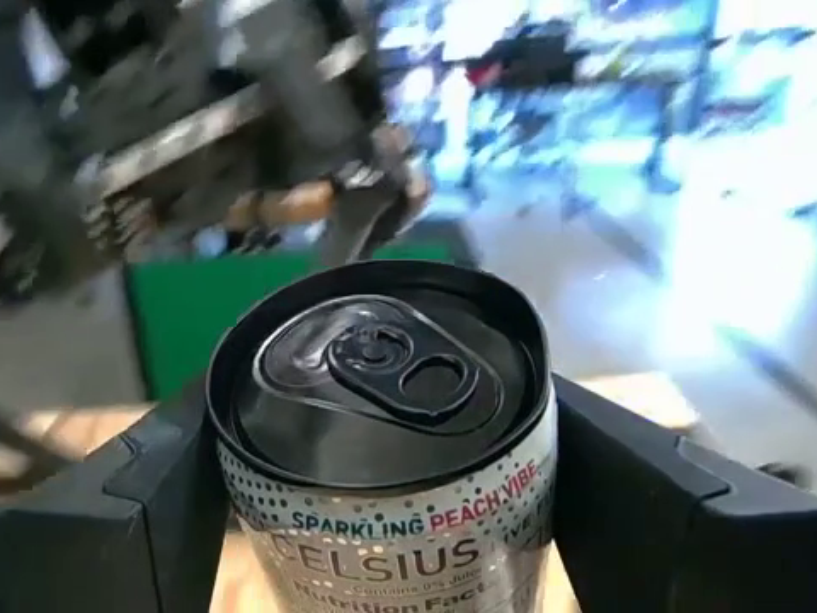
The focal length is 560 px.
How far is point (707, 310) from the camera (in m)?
2.400
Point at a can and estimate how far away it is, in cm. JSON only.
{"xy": [382, 383], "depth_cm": 8.3}
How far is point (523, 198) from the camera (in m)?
3.981
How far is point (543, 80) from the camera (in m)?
3.779
